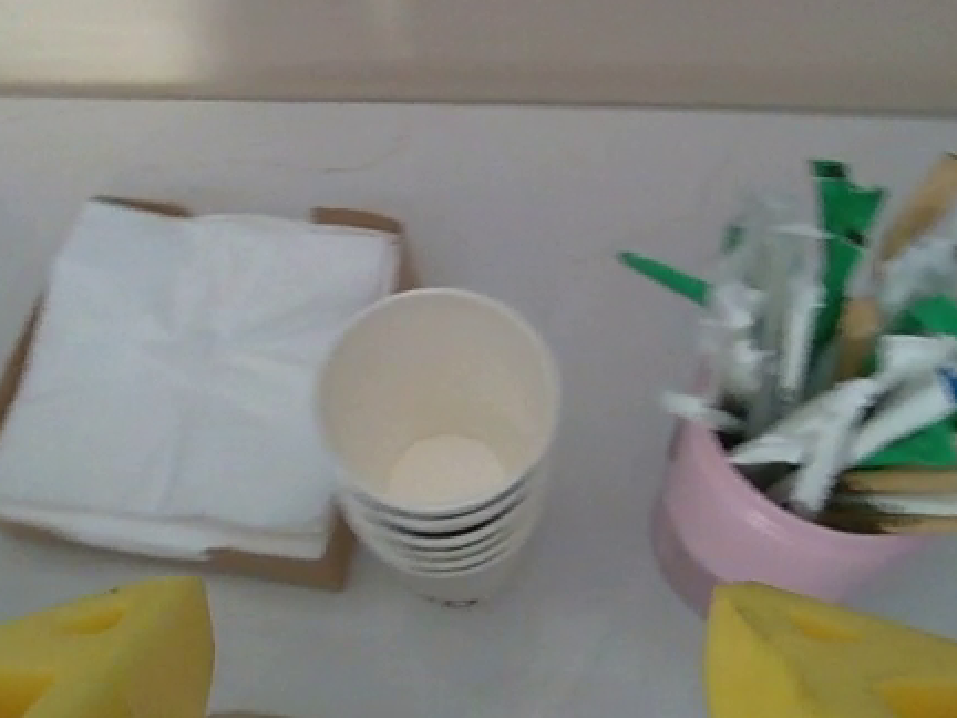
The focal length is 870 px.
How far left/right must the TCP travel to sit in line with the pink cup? 4.3 in right
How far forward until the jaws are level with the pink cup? 8.3 in
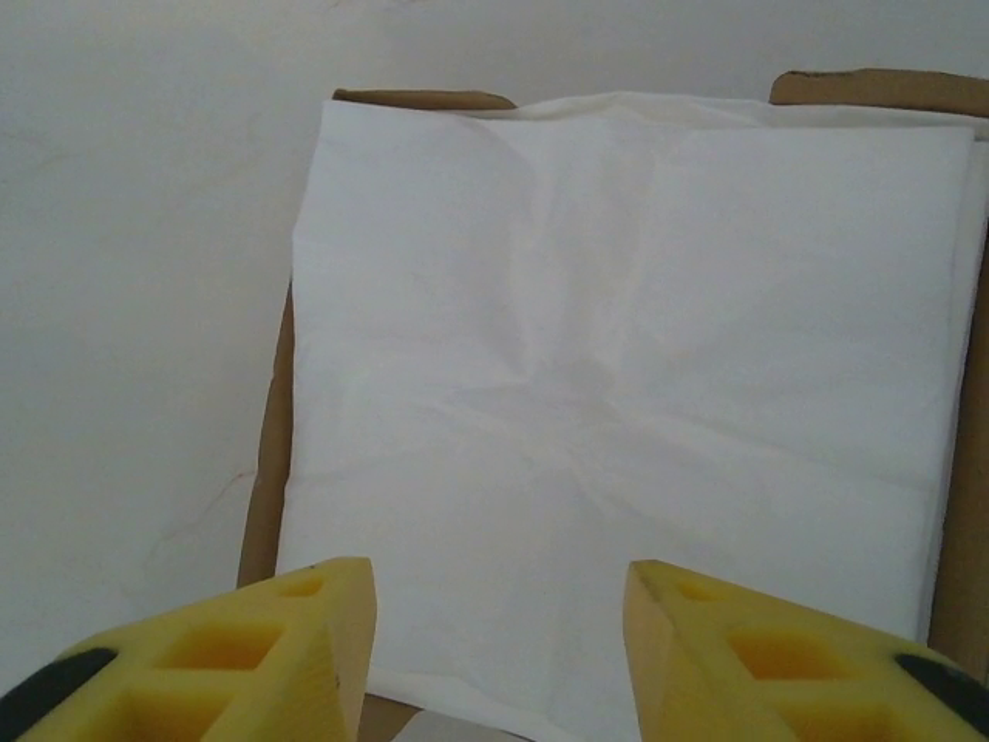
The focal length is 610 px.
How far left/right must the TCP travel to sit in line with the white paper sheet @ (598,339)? 1.2 in right
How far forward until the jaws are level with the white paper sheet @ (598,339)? 4.1 in
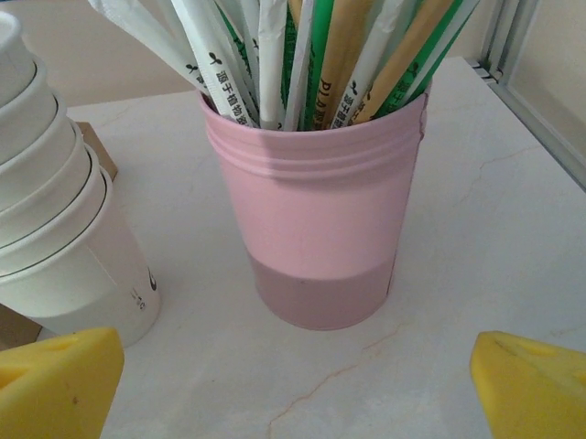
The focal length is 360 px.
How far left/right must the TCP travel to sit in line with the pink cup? 0.4 in right
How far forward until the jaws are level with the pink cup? 2.7 in
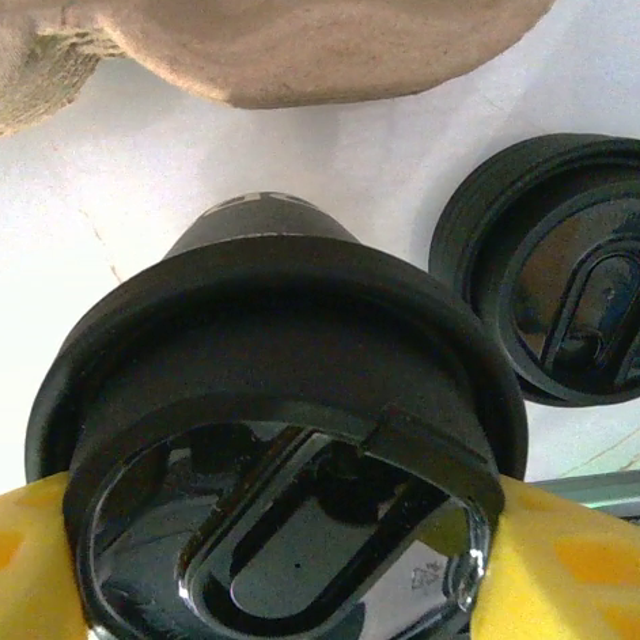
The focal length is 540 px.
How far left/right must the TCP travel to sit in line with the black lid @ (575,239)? 3.3 in right
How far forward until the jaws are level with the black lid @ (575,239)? 3.1 in
